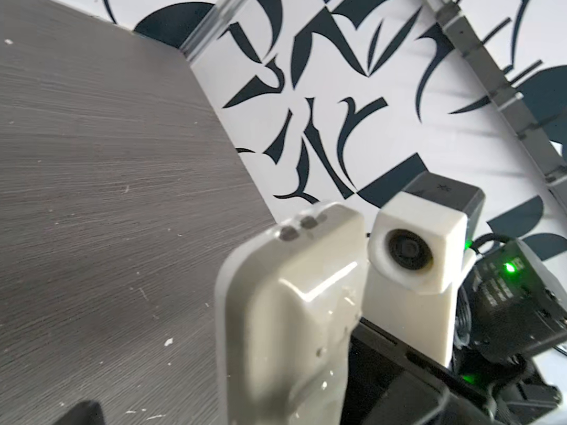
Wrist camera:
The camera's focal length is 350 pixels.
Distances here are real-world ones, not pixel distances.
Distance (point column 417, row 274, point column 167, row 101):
23.2 in
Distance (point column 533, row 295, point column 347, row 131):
21.9 in
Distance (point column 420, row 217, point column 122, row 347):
12.3 in
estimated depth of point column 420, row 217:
5.9 in
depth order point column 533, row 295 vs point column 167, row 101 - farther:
point column 167, row 101
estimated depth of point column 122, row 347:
13.3 in
